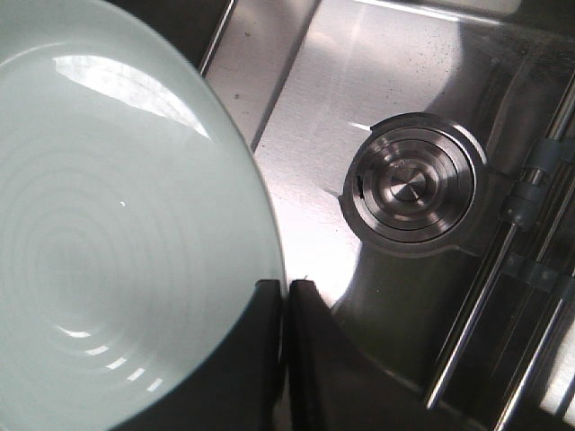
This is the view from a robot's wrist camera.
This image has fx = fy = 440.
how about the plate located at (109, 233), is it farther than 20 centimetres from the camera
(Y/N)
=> N
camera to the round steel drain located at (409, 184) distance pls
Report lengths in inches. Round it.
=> about 17 inches
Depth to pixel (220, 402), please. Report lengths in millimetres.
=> about 64 millimetres
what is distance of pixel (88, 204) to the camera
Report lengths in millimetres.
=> about 149 millimetres
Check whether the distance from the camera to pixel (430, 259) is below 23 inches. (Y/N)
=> Y
